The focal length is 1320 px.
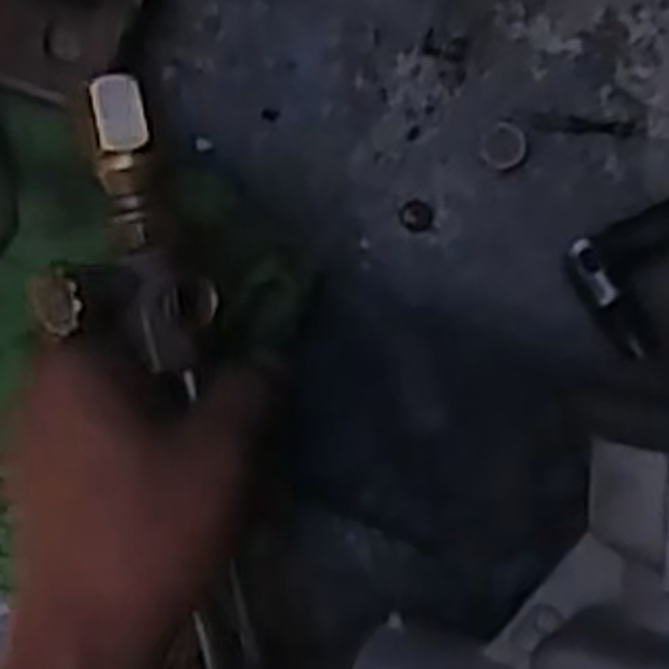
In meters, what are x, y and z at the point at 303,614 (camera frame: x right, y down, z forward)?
(-0.011, 0.105, 0.496)

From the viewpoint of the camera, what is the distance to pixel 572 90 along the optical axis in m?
0.476

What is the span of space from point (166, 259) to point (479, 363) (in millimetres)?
124

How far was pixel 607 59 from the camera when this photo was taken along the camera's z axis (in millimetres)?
478

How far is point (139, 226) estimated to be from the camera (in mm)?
422

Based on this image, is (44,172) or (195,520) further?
(44,172)

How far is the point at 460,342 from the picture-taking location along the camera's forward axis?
47.8 centimetres

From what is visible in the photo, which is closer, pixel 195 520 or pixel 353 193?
pixel 195 520

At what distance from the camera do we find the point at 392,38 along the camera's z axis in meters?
0.492

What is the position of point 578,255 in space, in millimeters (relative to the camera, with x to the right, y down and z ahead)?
(85, -27, 454)

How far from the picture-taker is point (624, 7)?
479 mm

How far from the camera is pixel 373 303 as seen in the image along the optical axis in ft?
1.603

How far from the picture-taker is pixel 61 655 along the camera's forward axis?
1.160ft

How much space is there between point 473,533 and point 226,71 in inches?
7.70

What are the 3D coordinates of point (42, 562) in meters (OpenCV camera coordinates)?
(-0.081, 0.063, 0.374)

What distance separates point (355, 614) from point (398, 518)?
45 mm

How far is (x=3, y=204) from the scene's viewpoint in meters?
0.485

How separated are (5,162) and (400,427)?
0.169 metres

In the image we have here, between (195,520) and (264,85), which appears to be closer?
(195,520)

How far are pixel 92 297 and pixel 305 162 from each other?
0.411 ft

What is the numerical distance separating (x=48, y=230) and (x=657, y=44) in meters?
0.231
